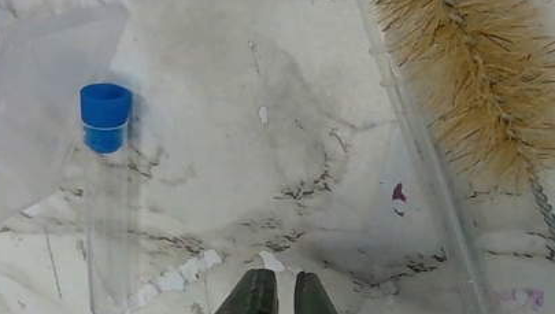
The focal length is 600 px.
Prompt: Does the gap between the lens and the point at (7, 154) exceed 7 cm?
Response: Yes

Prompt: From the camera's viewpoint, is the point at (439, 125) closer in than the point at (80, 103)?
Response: Yes

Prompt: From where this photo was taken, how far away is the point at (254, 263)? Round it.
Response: Roughly 17 cm

